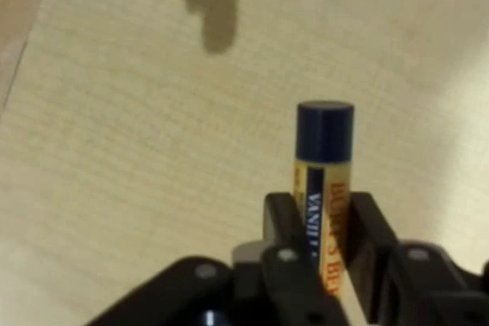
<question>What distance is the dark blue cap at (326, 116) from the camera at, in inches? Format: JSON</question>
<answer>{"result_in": 6.0}</answer>
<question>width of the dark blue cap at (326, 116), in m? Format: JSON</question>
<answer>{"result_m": 0.015}</answer>
